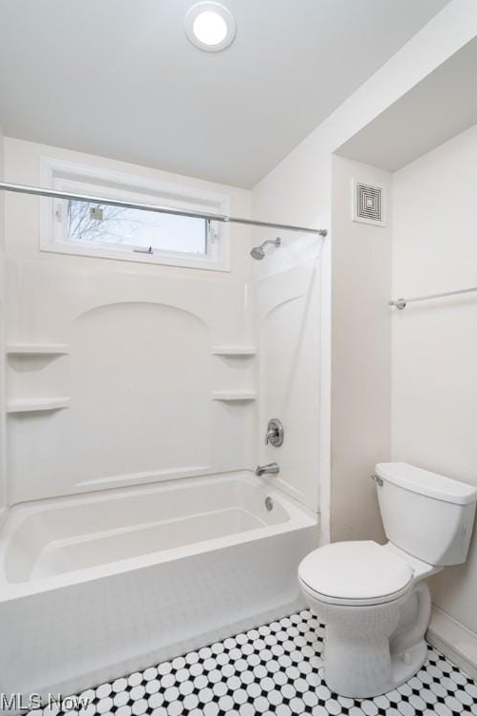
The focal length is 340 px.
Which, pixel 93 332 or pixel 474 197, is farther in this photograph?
pixel 93 332

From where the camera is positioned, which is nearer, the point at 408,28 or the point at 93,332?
the point at 408,28

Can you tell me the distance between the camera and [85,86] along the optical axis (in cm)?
154

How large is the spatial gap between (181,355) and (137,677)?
159 centimetres

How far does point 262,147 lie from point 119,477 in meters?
2.15

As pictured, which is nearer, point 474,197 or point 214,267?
point 474,197

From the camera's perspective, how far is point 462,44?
1.15 metres

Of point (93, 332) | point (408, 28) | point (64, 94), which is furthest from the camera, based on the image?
point (93, 332)

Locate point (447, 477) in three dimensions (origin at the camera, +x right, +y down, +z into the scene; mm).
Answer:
(951, 546, 1568)

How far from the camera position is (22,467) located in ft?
6.22

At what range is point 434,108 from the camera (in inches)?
55.8

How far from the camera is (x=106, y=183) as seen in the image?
2.14 m

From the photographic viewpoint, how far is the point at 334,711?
1.23 meters

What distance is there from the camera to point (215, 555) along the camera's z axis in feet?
4.96

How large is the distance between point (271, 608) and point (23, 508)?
55.6 inches

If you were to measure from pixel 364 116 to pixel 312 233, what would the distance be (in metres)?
0.53

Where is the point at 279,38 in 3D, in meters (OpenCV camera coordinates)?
(0.16, -1.23, 1.32)

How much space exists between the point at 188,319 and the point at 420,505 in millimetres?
1652

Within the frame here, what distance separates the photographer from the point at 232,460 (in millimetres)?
2422

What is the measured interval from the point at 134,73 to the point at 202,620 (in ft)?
7.87

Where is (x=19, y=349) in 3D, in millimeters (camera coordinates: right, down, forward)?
(-1167, -45, 1824)

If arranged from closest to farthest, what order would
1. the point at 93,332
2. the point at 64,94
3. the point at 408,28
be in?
the point at 408,28 → the point at 64,94 → the point at 93,332

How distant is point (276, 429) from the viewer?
2163 millimetres
